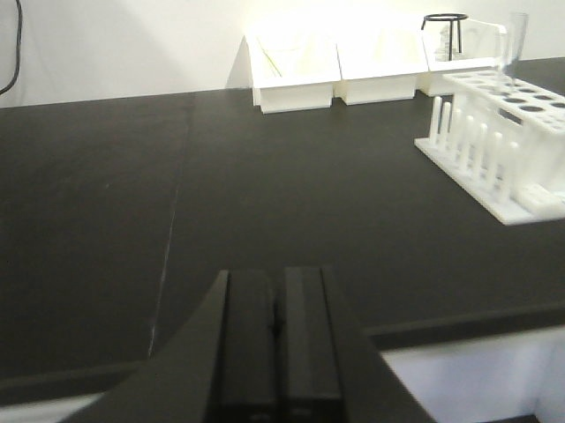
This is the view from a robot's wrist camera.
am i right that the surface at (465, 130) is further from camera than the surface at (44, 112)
Nope.

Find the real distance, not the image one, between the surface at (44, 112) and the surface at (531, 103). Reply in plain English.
Measured point to point, the surface at (44, 112) and the surface at (531, 103) are 0.863 m apart.

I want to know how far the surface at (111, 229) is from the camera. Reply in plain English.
The range from the camera to the surface at (111, 229) is 0.474 m.

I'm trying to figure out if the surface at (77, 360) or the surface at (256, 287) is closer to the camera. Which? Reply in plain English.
Measured from the camera, the closer of the surface at (77, 360) and the surface at (256, 287) is the surface at (256, 287).

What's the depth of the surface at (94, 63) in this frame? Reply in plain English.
Seen from the camera, the surface at (94, 63) lies at a depth of 0.923 m.

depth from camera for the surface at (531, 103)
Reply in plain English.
The surface at (531, 103) appears at a camera distance of 0.461 m.

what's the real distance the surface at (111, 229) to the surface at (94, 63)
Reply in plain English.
The segment joining the surface at (111, 229) and the surface at (94, 63) has a length of 0.584 m.

